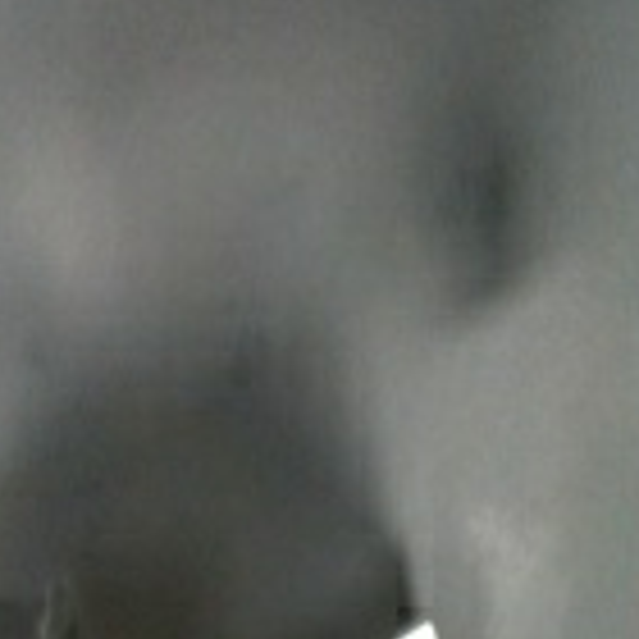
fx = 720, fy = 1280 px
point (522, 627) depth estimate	12.0 centimetres
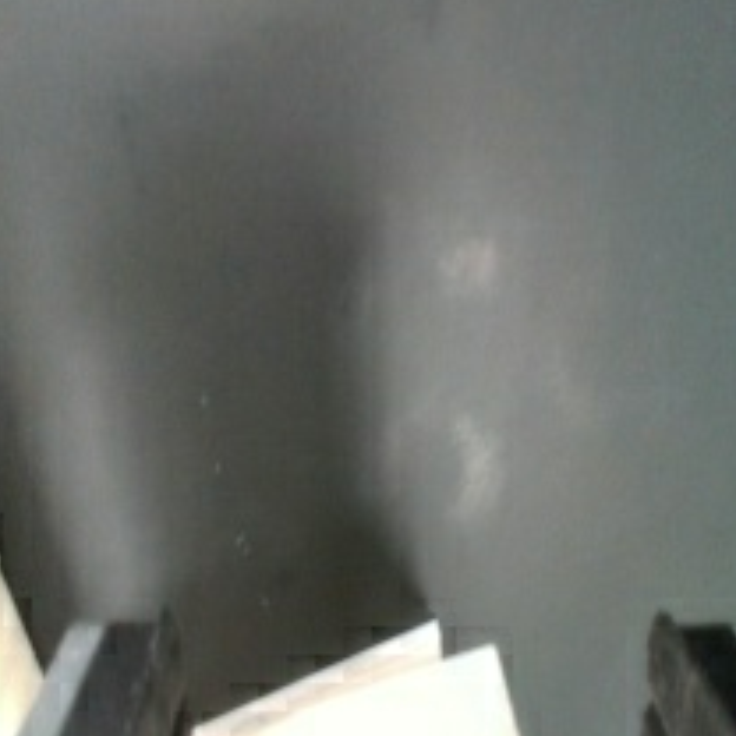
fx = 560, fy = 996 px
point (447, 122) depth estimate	13.4 centimetres
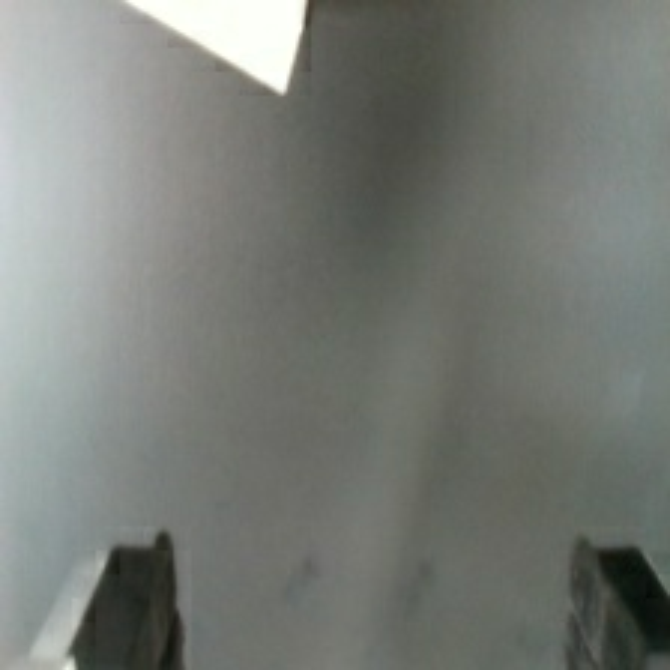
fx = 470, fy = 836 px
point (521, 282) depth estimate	13.6 centimetres
